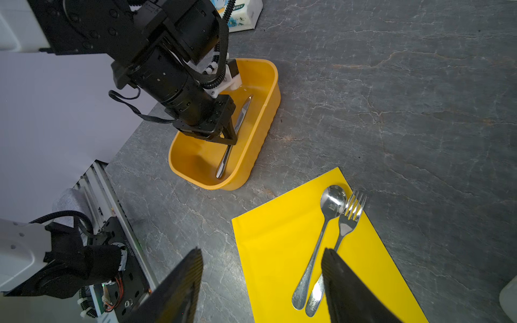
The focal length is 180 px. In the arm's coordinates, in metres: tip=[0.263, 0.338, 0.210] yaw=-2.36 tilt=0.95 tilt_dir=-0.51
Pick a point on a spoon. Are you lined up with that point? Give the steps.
Spoon: pixel (332, 201)
Spot straight below the gripper: (309, 249)
Offset right in the picture ≈ 0.041 m
Offset up in the picture ≈ 0.059 m
Picture right, in the arm's axes = (cos(yaw), sin(yaw)) = (cos(-2.36), sin(-2.36)) = (-0.710, -0.704)
Picture up, in the arm's axes = (-sin(yaw), cos(yaw)) = (0.704, -0.710)
Move = offset right × picture right + offset up × picture up = 0.041 × (-0.710, -0.704) + 0.059 × (0.704, -0.710) = (0.012, -0.071) m
Goal = tip + move = (0.263, 0.338) + (0.012, -0.071) = (0.275, 0.267) m
Distance to move = √(0.012² + (-0.071)²) = 0.072 m
Lined up (within 0.02 m)? 0.072 ≥ 0.02, so no
